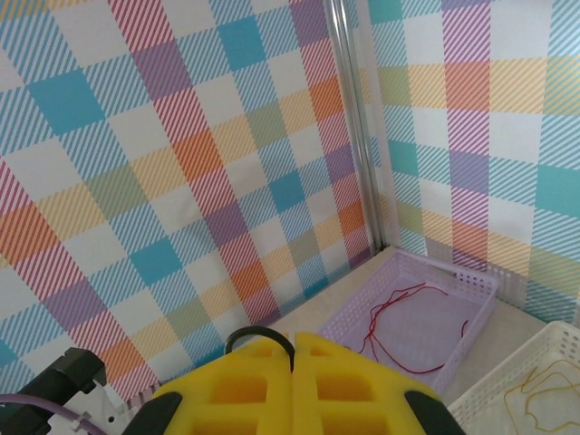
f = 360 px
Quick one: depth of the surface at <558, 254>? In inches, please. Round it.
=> around 26in
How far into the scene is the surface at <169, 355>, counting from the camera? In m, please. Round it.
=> around 0.86m
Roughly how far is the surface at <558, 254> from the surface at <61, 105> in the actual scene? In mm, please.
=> around 926mm
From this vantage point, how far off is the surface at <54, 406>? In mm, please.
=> around 330mm
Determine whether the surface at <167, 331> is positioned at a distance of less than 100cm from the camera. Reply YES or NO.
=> YES
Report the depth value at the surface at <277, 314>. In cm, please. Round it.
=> around 100cm
